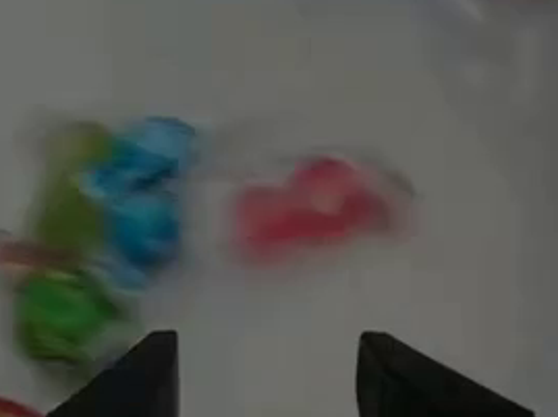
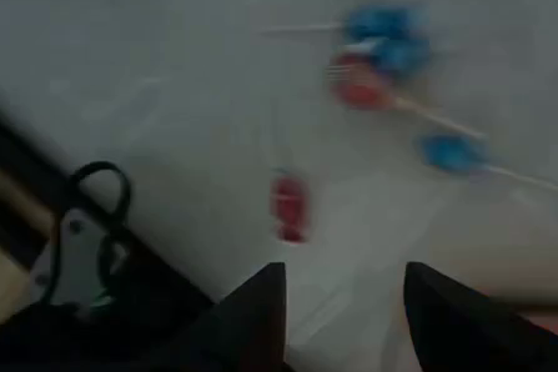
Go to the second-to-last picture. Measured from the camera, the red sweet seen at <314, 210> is 20.3 centimeters away.
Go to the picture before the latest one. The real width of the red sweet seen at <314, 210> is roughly 2.6 centimeters.
